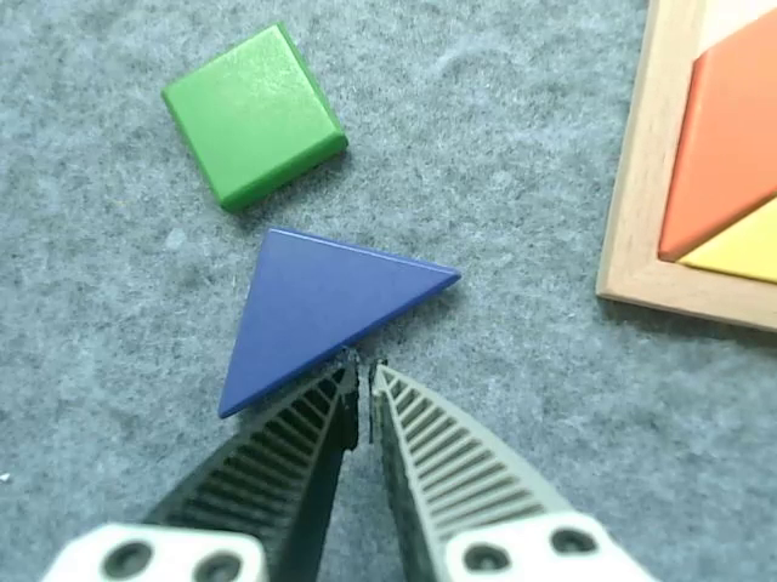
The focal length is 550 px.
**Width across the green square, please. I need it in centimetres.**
3.5 centimeters

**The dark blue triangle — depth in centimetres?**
12.7 centimeters

